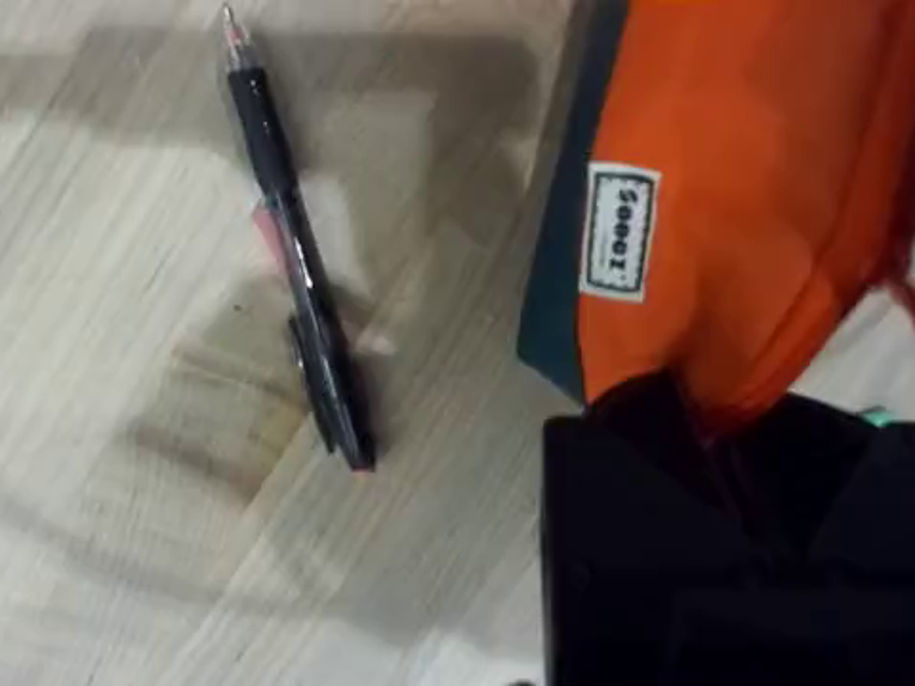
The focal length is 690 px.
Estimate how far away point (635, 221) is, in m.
0.191
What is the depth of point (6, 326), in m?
0.201
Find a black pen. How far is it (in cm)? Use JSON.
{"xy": [321, 349], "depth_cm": 22.0}
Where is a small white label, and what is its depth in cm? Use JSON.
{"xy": [618, 231], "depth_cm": 19.4}
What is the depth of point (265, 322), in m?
0.222
